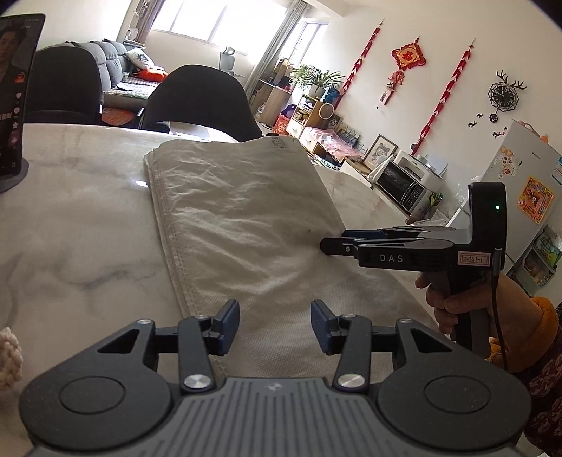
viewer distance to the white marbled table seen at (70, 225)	17 cm
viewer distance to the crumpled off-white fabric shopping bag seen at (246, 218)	26 cm
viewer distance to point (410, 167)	196 cm
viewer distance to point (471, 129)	168 cm
